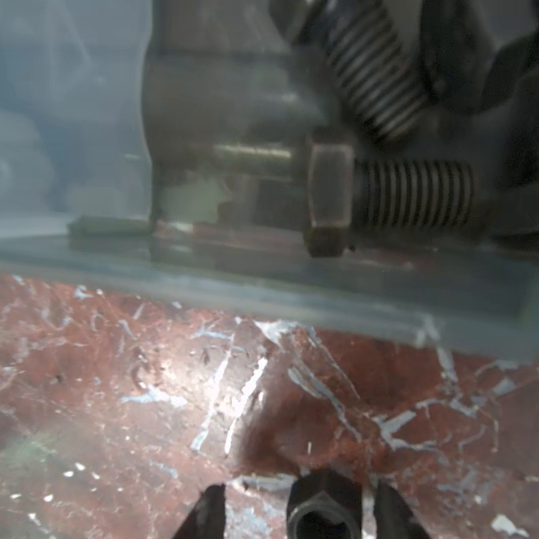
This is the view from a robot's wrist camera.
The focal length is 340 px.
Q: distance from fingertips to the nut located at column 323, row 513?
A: 1.0 cm
